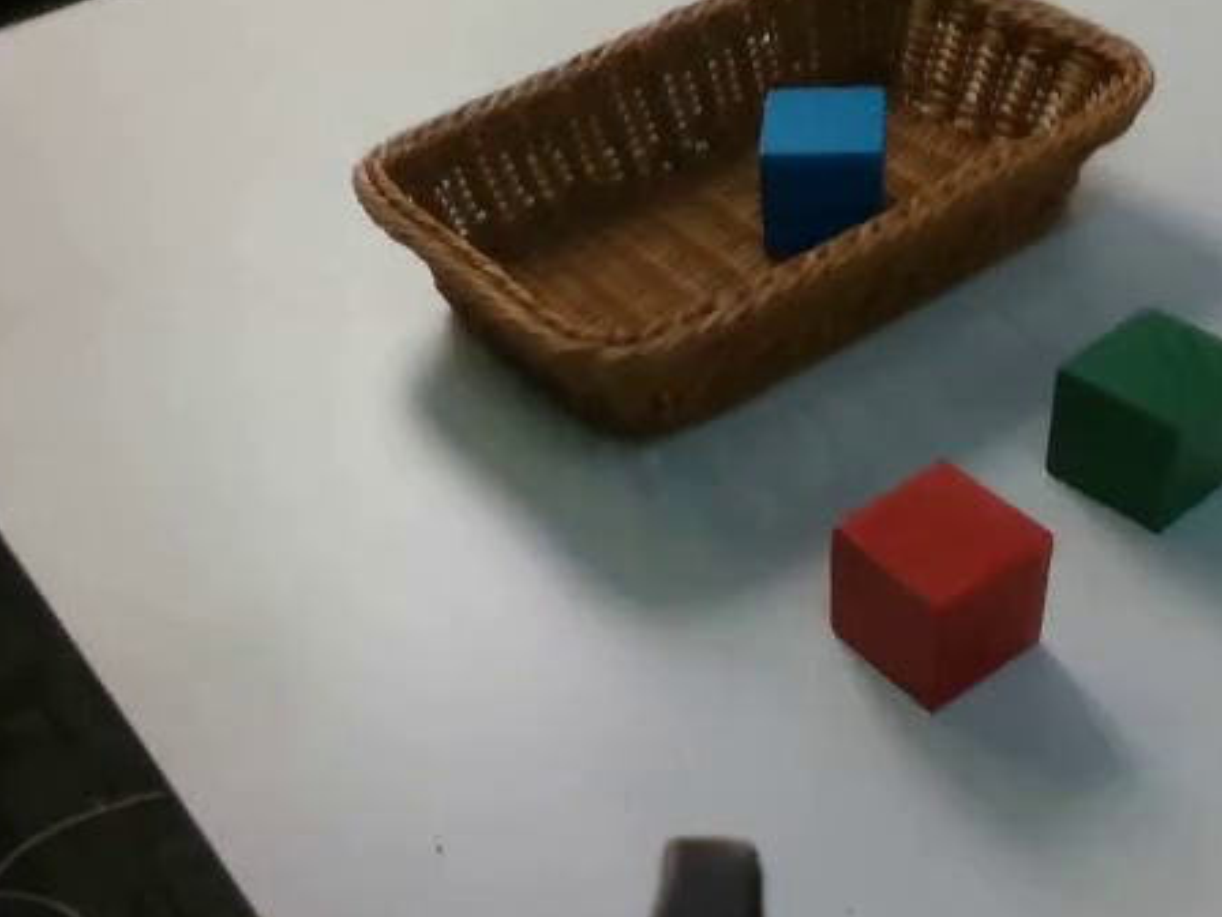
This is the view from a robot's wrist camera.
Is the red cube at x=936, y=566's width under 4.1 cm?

nope

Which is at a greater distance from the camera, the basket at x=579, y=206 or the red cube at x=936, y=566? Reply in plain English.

As for the basket at x=579, y=206 and the red cube at x=936, y=566, the farther away is the basket.

